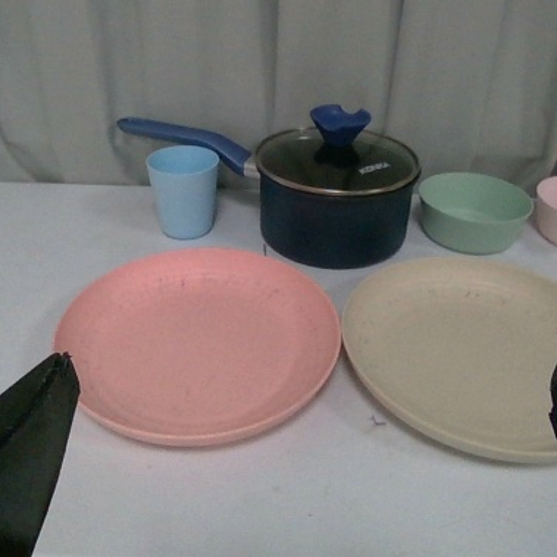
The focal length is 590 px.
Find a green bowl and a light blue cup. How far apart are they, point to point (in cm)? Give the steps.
Green bowl: at (481, 227), depth ≈ 58.7 cm
Light blue cup: at (181, 169), depth ≈ 65.0 cm
Difference in the image plane ≈ 31.4 cm
Depth difference = 65.0 − 58.7 = 6.3 cm
Straight-line distance = √(difference in the image plane² + depth difference²) = √(31.4² + 6.3²) = 32.0 cm
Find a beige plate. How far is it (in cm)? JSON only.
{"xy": [456, 341], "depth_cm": 48.6}
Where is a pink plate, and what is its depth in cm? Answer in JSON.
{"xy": [197, 346], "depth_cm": 48.3}
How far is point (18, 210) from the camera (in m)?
0.699
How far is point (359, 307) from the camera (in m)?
0.500
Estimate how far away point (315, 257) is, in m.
0.589
